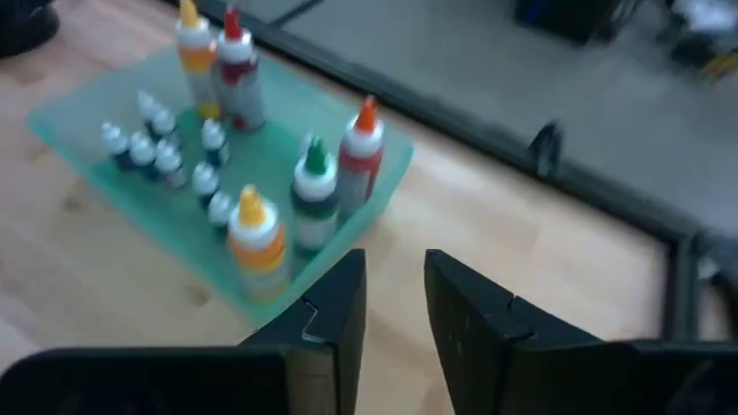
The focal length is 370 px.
Input: What is the distance between the camera and the spot at pixel x=383, y=259? [centimeters]
Output: In camera coordinates, the spot at pixel x=383, y=259 has a depth of 32.1 centimetres.
Input: In terms of distance from the camera, does the spot at pixel x=391, y=203 exceed the spot at pixel x=460, y=301? Write 1 for yes and 0 for no.
Output: 1
Input: Estimate how far from the lens the spot at pixel x=321, y=19 is. [centimeters]
Output: The depth at the spot at pixel x=321, y=19 is 220.7 centimetres.
Input: Depth to the spot at pixel x=157, y=386, please. [centimeters]
Output: Looking through the camera, the spot at pixel x=157, y=386 is about 3.5 centimetres away.
Input: depth of the spot at pixel x=589, y=128
[centimeters]
Output: The z-distance from the camera to the spot at pixel x=589, y=128 is 192.8 centimetres.
Input: What is the Euclidean distance between the spot at pixel x=460, y=301 and the spot at pixel x=589, y=128? [centimeters]
Output: Going straight from the spot at pixel x=460, y=301 to the spot at pixel x=589, y=128 covers 220.4 centimetres.
Input: Measure the straight-line distance from the spot at pixel x=157, y=386 to the spot at pixel x=383, y=259. [centimeters]
Output: A straight line from the spot at pixel x=157, y=386 to the spot at pixel x=383, y=259 would be 28.9 centimetres long.
Input: Camera distance of the spot at pixel x=428, y=52? [centimeters]
Output: As far as I can tell, the spot at pixel x=428, y=52 is 213.2 centimetres from the camera.
